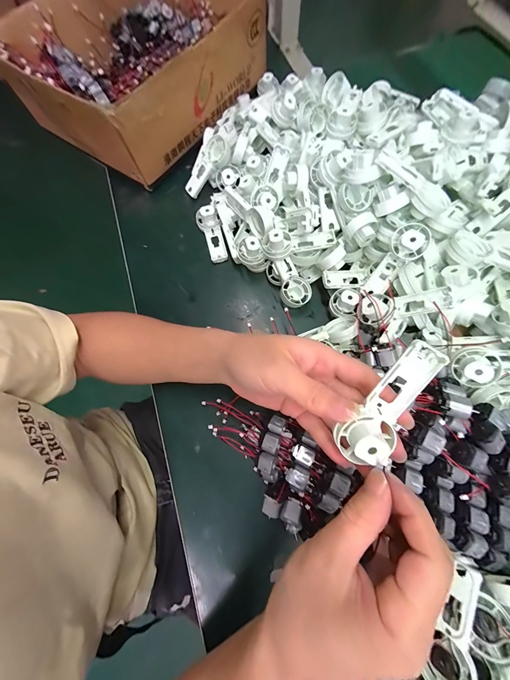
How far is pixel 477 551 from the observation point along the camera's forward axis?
22.4 cm

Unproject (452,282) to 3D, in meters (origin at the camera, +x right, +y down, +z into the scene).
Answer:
(0.206, -0.060, 0.270)

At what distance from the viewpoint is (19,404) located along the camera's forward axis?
0.771 ft

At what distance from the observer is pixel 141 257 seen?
405 mm

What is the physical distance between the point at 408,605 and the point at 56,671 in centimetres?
28.1

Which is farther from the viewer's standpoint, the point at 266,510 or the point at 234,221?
the point at 234,221

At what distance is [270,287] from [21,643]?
392 millimetres

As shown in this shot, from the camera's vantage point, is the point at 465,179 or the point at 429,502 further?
the point at 465,179

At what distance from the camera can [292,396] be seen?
18.5 cm

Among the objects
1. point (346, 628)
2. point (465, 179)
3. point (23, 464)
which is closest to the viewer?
point (346, 628)

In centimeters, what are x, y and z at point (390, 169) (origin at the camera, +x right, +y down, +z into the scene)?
(14.2, -17.9, 27.2)

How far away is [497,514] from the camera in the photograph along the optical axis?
0.785 ft

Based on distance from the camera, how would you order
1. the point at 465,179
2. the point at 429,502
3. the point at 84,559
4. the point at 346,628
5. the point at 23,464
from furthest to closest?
1. the point at 465,179
2. the point at 84,559
3. the point at 429,502
4. the point at 23,464
5. the point at 346,628

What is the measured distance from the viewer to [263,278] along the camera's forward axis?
0.379 meters

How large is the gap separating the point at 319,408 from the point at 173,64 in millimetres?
476

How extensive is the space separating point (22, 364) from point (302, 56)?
2.583ft

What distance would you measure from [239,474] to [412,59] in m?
0.959

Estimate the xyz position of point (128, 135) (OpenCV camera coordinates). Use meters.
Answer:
(-0.177, -0.285, 0.360)

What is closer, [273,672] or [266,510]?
[273,672]

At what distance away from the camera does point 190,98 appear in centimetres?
39.5

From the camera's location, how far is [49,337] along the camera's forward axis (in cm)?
26.7

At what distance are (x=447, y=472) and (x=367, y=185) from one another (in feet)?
1.039

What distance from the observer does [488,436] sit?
0.714 feet
